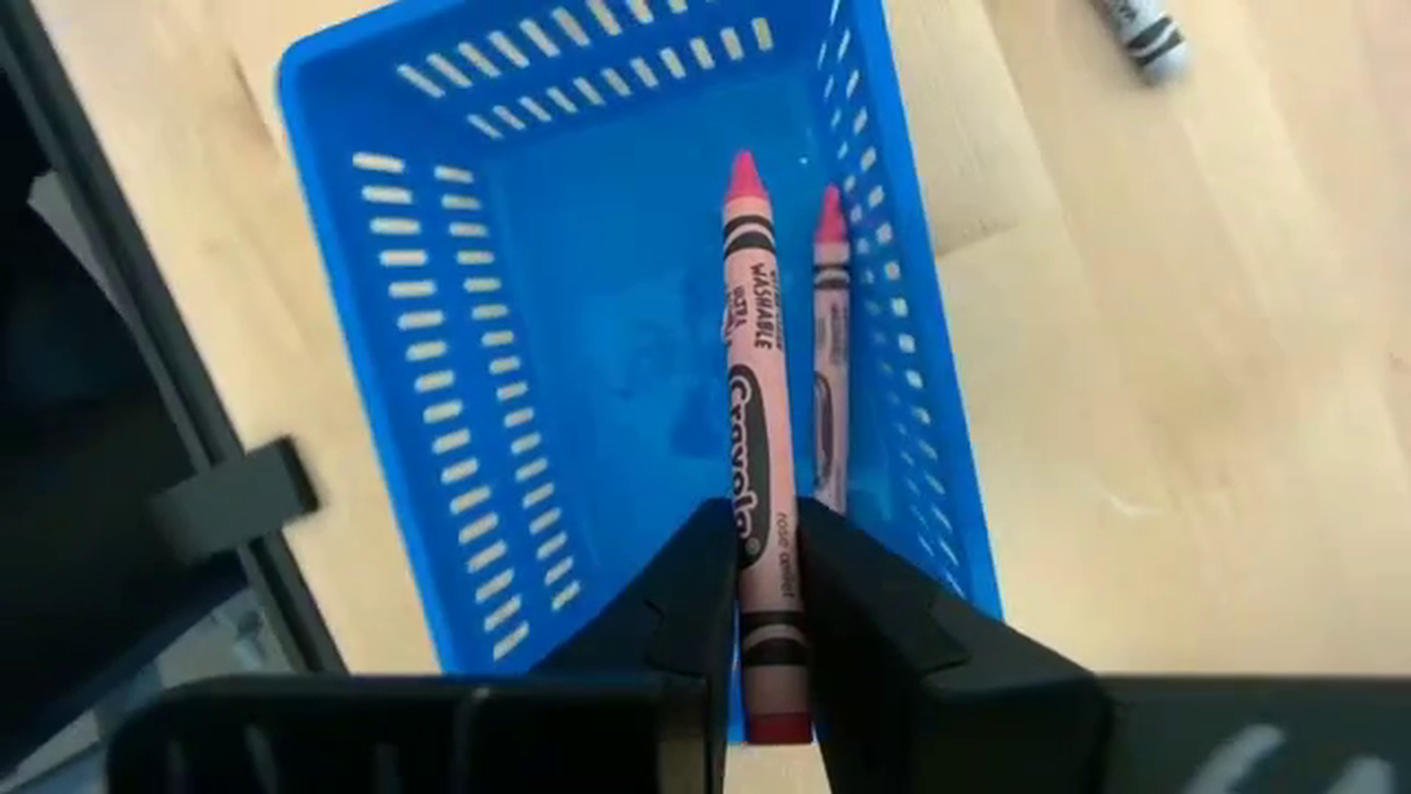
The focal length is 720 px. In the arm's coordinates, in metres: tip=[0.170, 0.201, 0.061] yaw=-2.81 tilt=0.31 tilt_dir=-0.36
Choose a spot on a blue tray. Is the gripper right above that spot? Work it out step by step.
Blue tray: at (510, 376)
Where the gripper would land: (771, 522)
Gap right in the picture ≈ -0.077 m
Gap up in the picture ≈ 0.012 m
Picture right, in the arm's axes = (cos(yaw), sin(yaw)) = (cos(-2.81), sin(-2.81)) = (-0.946, -0.326)
Picture up, in the arm's axes = (-sin(yaw), cos(yaw)) = (0.326, -0.946)
Move = gap right * picture right + gap up * picture up = -0.077 * (-0.946, -0.326) + 0.012 * (0.326, -0.946) = (0.077, 0.014) m
New position = tip + move = (0.170, 0.201) + (0.077, 0.014) = (0.247, 0.215) m
Length of the move = sqrt(0.077^2 + 0.014^2) = 0.078 m
Lined up (within 0.02 m)? 0.078 >= 0.02, so no
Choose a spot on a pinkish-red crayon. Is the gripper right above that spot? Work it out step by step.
Pinkish-red crayon: at (750, 331)
Where the gripper would land: (771, 522)
Gap right in the picture ≈ -0.004 m
Gap up in the picture ≈ 0.029 m
Picture right, in the arm's axes = (cos(yaw), sin(yaw)) = (cos(-2.81), sin(-2.81)) = (-0.946, -0.326)
Picture up, in the arm's axes = (-sin(yaw), cos(yaw)) = (0.326, -0.946)
Move = gap right * picture right + gap up * picture up = -0.004 * (-0.946, -0.326) + 0.029 * (0.326, -0.946) = (0.013, -0.026) m
New position = tip + move = (0.170, 0.201) + (0.013, -0.026) = (0.183, 0.175) m
Length of the move = sqrt(0.013^2 + (-0.026)^2) = 0.029 m
Lined up (within 0.02 m)? 0.029 >= 0.02, so no
